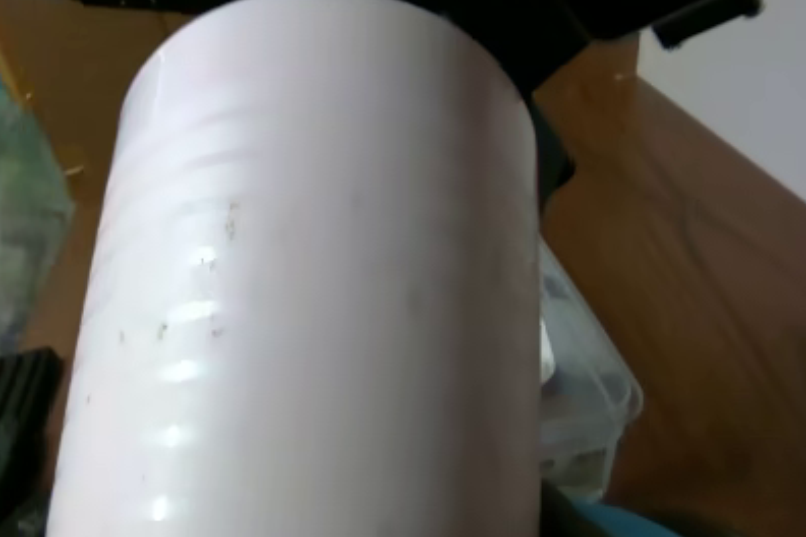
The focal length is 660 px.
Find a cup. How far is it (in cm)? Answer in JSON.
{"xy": [312, 302], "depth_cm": 7.3}
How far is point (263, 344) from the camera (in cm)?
7.2
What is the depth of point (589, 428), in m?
0.39
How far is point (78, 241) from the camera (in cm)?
89.8
